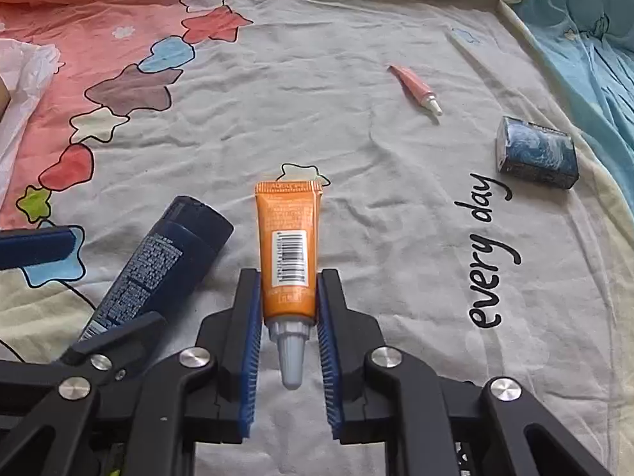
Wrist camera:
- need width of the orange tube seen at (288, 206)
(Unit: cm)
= 1.6
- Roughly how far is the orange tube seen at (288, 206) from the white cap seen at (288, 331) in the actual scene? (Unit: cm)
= 4.6
